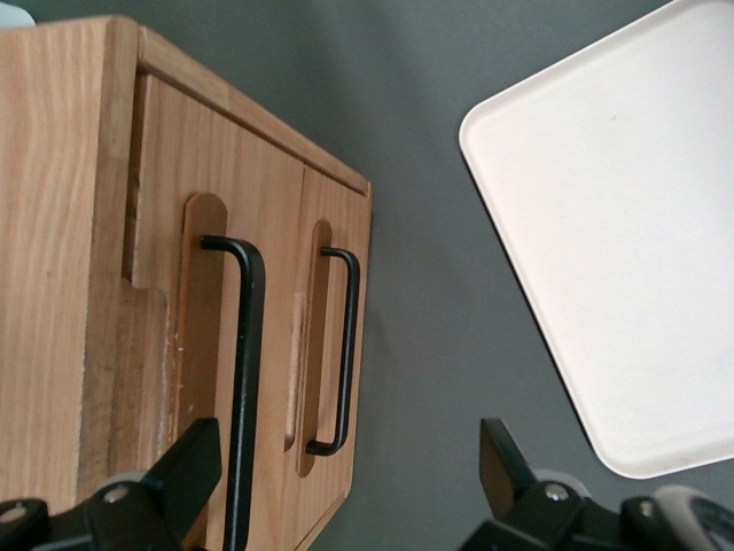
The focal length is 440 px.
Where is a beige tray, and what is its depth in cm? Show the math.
Pixel: (619, 229)
Opposite edges: (596, 41), (596, 455)
Size in pixels = 455 − 41 = 414 px
True size ≈ 39.0 cm
Distance = focal length × true size / size in pixels = 440 × 39.0 / 414 = 41.4 cm
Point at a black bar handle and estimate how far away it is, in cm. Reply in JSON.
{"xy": [250, 344], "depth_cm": 21.8}
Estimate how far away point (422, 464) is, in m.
0.47
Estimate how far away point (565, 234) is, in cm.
42.4
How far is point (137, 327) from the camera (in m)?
0.19
